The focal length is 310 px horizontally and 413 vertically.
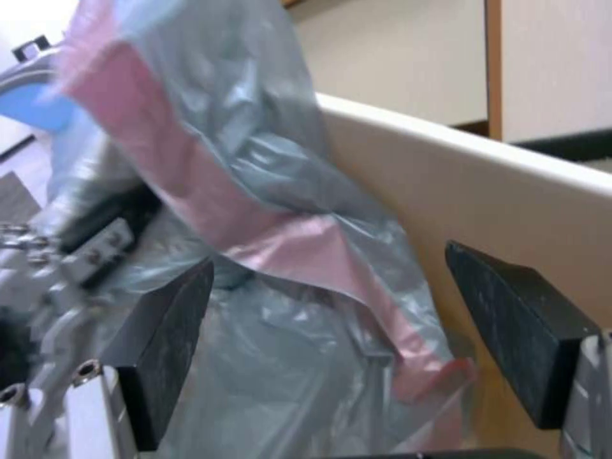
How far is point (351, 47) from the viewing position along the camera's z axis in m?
0.375

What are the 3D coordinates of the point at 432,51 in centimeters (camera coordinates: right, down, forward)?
(13.9, -15.0, 35.0)

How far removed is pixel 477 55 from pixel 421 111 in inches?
2.89

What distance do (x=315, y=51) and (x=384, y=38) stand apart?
0.085 m

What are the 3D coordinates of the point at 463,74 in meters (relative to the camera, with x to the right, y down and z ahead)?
(0.176, -0.131, 0.353)

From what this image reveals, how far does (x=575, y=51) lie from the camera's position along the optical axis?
59.6 centimetres

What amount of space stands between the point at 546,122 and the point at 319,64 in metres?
0.571

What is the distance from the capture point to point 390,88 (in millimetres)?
387

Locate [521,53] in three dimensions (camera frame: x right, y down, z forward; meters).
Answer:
(0.428, -0.265, 0.622)

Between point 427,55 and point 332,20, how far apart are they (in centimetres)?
11.4

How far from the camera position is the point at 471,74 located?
35.0 centimetres

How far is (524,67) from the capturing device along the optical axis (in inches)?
24.92

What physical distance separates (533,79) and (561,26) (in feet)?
0.257

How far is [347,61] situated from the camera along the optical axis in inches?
15.15

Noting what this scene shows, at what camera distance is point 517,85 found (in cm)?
65.3

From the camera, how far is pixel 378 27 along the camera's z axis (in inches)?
13.94

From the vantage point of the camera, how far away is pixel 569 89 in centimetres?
62.9
